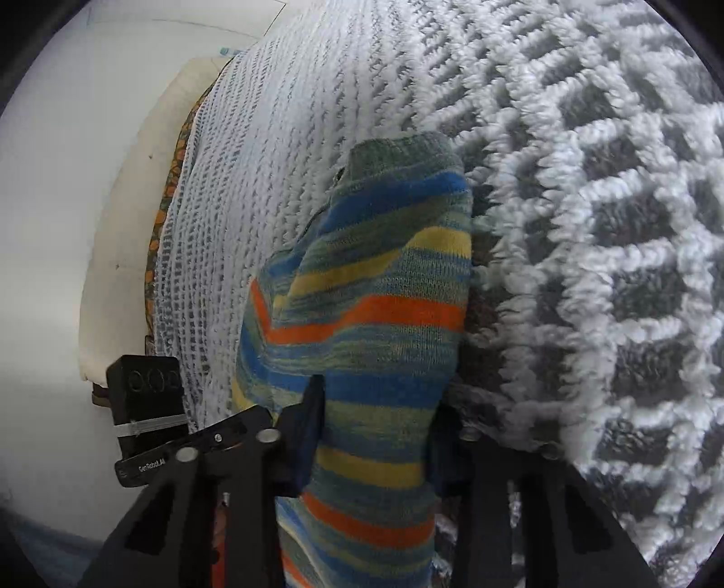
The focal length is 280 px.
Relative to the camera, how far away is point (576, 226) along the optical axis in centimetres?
6.1

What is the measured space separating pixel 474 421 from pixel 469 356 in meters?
0.023

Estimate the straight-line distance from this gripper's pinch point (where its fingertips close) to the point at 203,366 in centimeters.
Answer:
56.3

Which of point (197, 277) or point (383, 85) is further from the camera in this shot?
point (197, 277)

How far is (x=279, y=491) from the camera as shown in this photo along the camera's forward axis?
2.46 inches

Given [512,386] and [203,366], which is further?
[203,366]

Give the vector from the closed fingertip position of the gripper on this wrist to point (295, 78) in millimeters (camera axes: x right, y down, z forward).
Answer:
(-128, -462, 234)

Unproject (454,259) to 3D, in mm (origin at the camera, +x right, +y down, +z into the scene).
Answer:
(28, -16, 82)

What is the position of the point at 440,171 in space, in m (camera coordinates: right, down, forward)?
(0.025, -0.047, 0.084)

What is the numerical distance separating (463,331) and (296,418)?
6.3 cm

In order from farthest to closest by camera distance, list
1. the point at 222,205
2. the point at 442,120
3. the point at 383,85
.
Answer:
the point at 222,205
the point at 383,85
the point at 442,120

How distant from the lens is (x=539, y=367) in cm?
6.8

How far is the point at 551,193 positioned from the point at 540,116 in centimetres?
3.4

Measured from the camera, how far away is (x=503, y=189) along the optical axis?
8.2 cm

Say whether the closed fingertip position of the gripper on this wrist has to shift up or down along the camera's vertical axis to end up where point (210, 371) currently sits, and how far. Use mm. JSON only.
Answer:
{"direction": "down", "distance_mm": 93}

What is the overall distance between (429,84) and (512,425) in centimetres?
16.9

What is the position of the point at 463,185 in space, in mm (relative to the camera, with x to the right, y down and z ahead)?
(34, -43, 85)

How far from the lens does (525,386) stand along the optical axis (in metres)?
0.070

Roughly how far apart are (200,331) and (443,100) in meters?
0.609

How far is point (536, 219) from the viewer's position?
0.234 ft

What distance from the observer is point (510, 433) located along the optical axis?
7.3 centimetres

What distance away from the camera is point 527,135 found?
0.072 metres

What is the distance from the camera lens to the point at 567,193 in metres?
0.062

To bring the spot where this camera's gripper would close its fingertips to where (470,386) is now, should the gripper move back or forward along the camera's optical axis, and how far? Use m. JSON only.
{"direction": "back", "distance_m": 0.042}

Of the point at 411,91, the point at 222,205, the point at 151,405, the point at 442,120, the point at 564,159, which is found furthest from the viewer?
the point at 222,205

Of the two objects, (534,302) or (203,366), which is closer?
(534,302)

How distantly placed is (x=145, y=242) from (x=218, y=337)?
54.4cm
